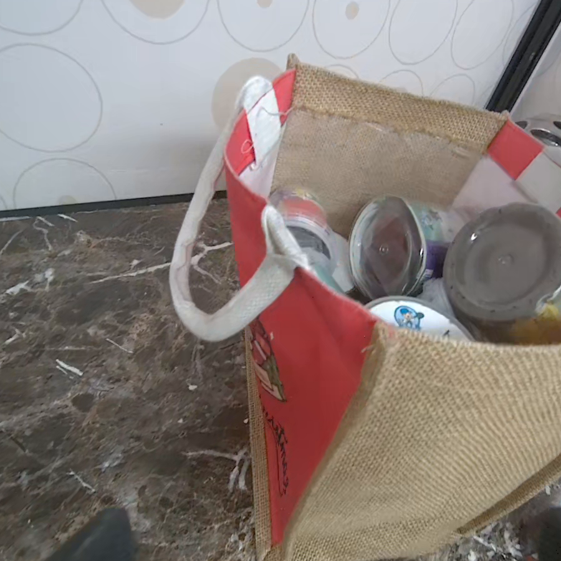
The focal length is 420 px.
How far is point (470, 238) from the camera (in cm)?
29.6
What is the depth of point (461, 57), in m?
0.63
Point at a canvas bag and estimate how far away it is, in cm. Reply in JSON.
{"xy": [408, 432], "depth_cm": 19.6}
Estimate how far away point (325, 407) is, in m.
0.21
